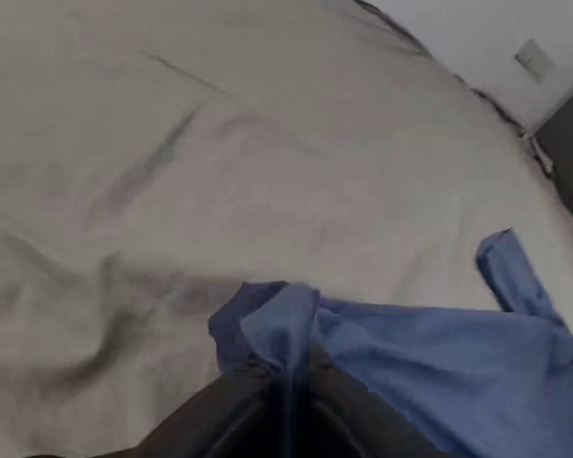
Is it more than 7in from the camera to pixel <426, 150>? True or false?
true

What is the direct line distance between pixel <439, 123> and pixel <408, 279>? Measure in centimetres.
~42.2cm

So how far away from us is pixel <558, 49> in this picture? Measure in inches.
~35.8in

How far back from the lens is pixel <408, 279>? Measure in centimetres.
~28.9cm

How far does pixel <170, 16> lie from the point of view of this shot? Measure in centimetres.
~33.9cm

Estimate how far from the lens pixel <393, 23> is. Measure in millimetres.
~978mm

